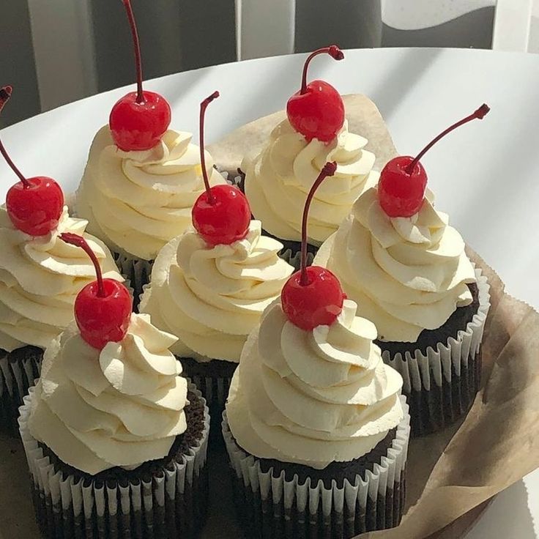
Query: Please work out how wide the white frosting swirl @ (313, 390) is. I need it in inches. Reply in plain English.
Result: Looks like 2.4 in.
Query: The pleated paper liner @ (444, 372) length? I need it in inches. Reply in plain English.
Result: Looks like 2.6 in.
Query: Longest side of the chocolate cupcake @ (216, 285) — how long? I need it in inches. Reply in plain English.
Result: Approximately 5.0 in.
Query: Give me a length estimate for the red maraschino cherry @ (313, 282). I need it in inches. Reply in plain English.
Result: About 2.3 in, I think.
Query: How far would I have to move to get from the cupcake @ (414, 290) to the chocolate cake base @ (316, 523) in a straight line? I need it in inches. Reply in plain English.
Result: Somewhere around 3.9 in.
